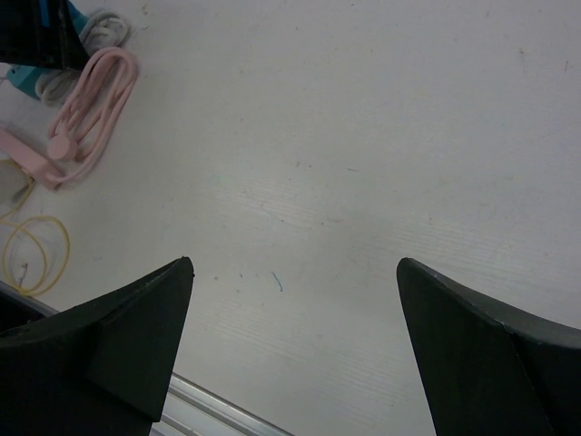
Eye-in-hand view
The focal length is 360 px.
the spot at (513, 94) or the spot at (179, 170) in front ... The spot at (513, 94)
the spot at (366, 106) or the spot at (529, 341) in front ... The spot at (529, 341)
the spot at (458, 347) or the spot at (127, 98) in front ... The spot at (458, 347)
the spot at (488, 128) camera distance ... 349 millimetres
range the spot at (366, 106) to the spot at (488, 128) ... 127 millimetres
